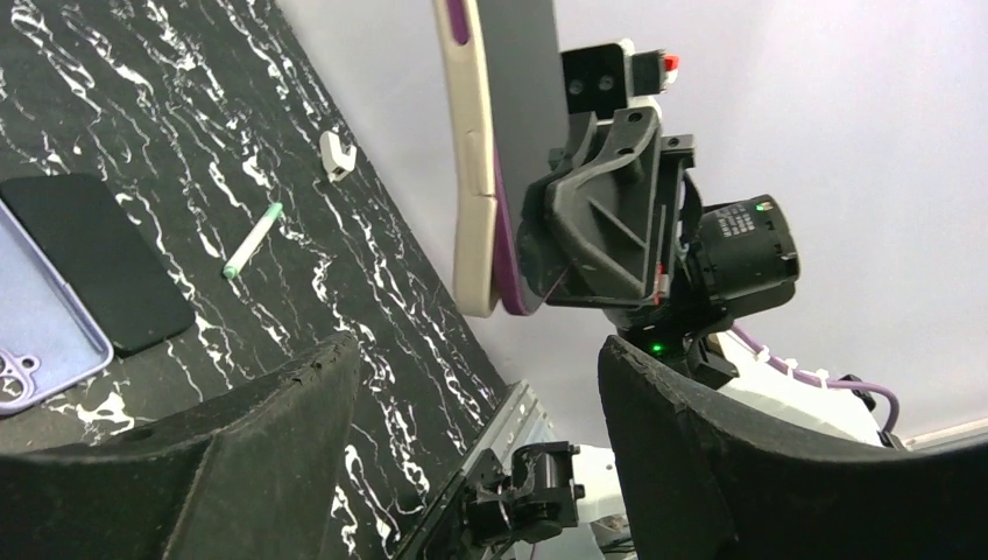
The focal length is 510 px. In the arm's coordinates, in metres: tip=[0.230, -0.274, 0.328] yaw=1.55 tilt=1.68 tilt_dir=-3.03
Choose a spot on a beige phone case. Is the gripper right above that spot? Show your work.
Beige phone case: at (474, 292)
Spot straight below the gripper: below the picture
Error right in the picture ~ -0.005 m
Error up in the picture ~ 0.017 m
Picture right, in the arm's axes = (cos(yaw), sin(yaw)) = (cos(1.55), sin(1.55)) = (0.021, 1.000)
Picture up, in the arm's axes = (-sin(yaw), cos(yaw)) = (-1.000, 0.021)
Move = error right * picture right + error up * picture up = -0.005 * (0.021, 1.000) + 0.017 * (-1.000, 0.021) = (-0.017, -0.005) m
Target = tip + move = (0.230, -0.274) + (-0.017, -0.005) = (0.213, -0.279) m
Length of the move = sqrt((-0.017)**2 + (-0.005)**2) = 0.018 m
Lined up (within 0.02 m)? 0.018 < 0.02, so yes
